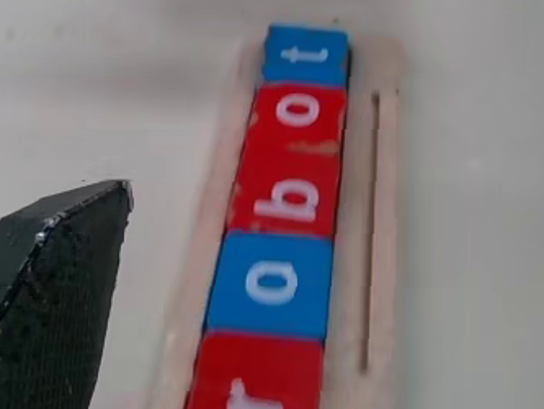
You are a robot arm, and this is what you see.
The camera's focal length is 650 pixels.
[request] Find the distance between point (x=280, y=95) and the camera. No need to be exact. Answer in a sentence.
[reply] The distance between the lens and point (x=280, y=95) is 217 millimetres.
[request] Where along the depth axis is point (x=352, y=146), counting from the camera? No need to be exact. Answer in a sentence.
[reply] The range from the camera to point (x=352, y=146) is 211 millimetres.
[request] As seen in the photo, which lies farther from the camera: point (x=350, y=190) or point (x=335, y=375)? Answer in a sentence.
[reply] Between point (x=350, y=190) and point (x=335, y=375), the one lying at greater depth is point (x=350, y=190).
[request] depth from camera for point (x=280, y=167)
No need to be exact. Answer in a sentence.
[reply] The camera sees point (x=280, y=167) at a depth of 199 millimetres.
